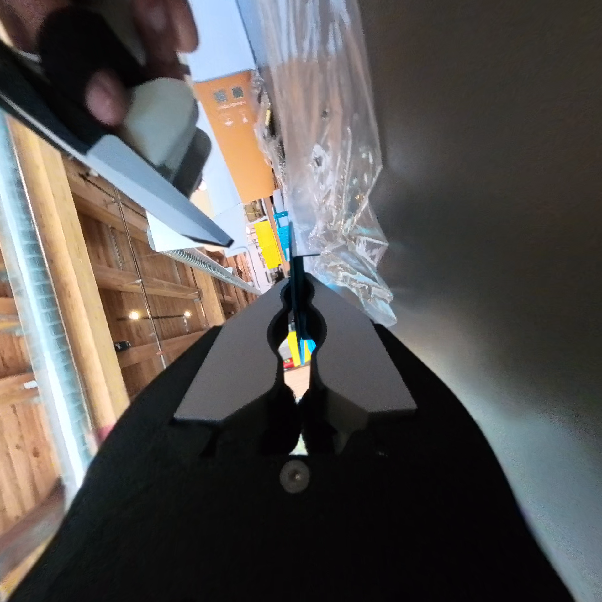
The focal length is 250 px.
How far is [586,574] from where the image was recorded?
0.061m

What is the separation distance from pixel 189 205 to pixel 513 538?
0.150 metres

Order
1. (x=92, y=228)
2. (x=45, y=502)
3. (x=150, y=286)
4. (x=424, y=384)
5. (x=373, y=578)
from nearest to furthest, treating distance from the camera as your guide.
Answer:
(x=373, y=578)
(x=424, y=384)
(x=45, y=502)
(x=92, y=228)
(x=150, y=286)

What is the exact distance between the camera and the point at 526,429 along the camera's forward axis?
0.067 m

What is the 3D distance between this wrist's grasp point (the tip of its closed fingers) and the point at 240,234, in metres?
0.648

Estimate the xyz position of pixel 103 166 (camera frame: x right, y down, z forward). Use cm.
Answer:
(-8.4, -5.8, 10.8)

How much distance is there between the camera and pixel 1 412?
2.194 metres

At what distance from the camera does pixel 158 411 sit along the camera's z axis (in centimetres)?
6.5

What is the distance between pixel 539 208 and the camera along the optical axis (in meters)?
0.048

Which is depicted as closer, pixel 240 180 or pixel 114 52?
pixel 114 52

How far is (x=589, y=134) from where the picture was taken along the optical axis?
0.038 m

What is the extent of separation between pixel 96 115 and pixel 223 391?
12.5cm

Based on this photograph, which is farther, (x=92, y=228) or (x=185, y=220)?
(x=92, y=228)

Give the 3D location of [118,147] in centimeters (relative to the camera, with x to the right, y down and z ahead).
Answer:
(-7.8, -6.5, 10.7)

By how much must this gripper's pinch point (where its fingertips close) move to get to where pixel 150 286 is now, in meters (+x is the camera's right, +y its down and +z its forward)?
(-2.787, -0.255, 4.511)

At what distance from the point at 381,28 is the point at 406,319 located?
0.102m

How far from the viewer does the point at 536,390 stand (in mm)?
60

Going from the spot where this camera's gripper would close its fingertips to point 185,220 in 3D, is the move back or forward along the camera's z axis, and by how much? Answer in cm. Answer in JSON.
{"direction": "back", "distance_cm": 2.8}

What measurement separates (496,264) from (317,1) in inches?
5.54

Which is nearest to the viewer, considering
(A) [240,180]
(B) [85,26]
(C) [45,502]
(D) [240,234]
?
(B) [85,26]

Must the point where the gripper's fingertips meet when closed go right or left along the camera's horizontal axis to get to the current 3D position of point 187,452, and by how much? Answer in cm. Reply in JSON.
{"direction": "left", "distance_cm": 2.6}

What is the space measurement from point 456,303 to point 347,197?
90mm

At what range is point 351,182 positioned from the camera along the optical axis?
0.133 meters

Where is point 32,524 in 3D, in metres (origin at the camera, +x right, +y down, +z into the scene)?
(-2.053, 1.708, 1.933)

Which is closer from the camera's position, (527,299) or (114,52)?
(527,299)

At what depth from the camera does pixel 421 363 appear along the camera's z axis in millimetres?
80

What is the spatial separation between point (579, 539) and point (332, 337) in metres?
0.076
